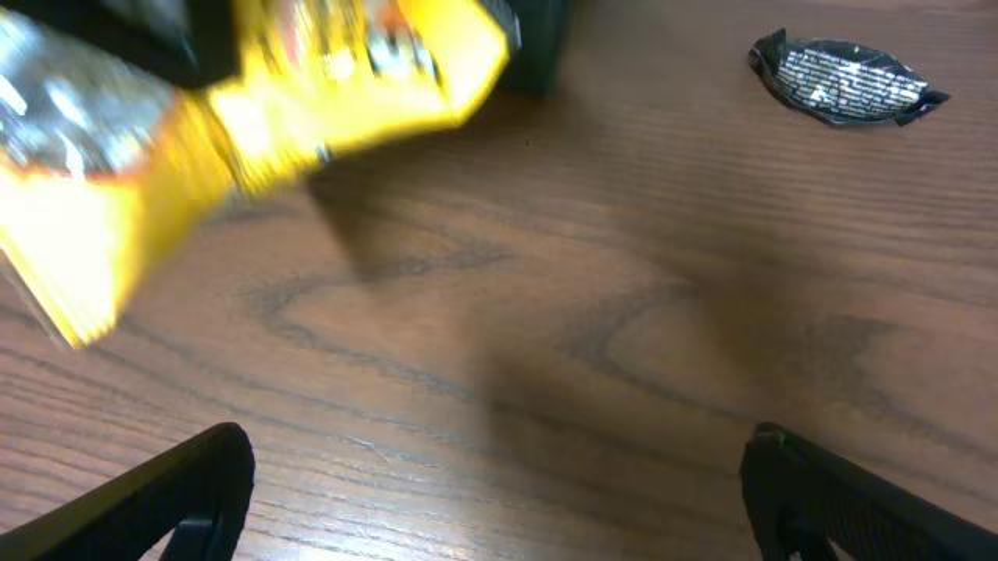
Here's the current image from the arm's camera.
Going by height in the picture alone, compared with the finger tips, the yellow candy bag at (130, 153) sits higher.
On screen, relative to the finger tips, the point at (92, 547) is lower.
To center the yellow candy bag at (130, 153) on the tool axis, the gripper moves 8.4 centimeters to the left and 4.9 centimeters up.
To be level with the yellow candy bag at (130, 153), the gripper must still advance 4.5 centimeters.
